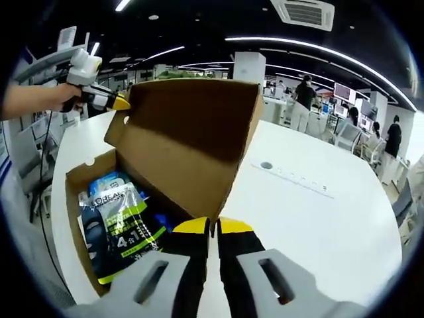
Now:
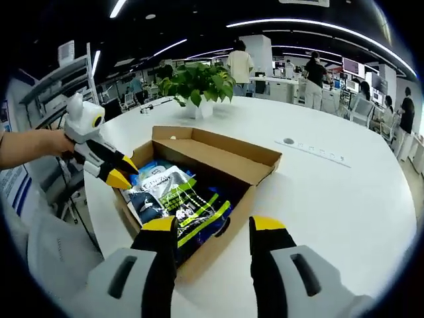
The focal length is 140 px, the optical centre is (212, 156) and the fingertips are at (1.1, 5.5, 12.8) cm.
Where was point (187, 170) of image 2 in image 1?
[141, 191]
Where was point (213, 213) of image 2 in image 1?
[157, 250]
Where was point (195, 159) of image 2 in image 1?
[148, 181]
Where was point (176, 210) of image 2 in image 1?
[119, 237]
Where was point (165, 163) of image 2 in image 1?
[124, 176]
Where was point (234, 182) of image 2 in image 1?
[182, 216]
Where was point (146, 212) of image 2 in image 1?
[92, 232]
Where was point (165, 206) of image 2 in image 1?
[109, 229]
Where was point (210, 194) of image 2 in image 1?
[157, 226]
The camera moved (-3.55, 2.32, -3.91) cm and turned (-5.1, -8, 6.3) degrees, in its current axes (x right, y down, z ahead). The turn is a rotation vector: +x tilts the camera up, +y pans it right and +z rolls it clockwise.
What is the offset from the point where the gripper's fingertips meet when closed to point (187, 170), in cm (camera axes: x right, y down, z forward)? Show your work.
Match in image 1: (141, 191)
Lens distortion: too large to triangulate
Depth by eye ≈ 27.5 cm
Right of the camera = (x - centre x) * depth / focal length = (187 - 212) * 27.5 / 140 = -4.9 cm
Down from the camera = (y - centre y) * depth / focal length = (170 - 156) * 27.5 / 140 = 2.8 cm
Offset = (right, down, depth) - fingertips = (-4.9, 2.8, 27.5) - (1.1, 5.5, 12.8) = (-6.0, -2.7, 14.7) cm
Is that point where the fingertips would close? no
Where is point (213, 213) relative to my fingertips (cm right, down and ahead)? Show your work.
Match in image 1: (157, 250)
Lens distortion: too large to triangulate
Depth by eye ≈ 18.2 cm
Right of the camera ≈ 0.1 cm
Down from the camera ≈ 7.9 cm
Offset = (right, down, depth) - fingertips = (0.1, 7.9, 18.2) - (1.1, 5.5, 12.8) = (-1.0, 2.4, 5.4) cm
Is that point where the fingertips would close? no
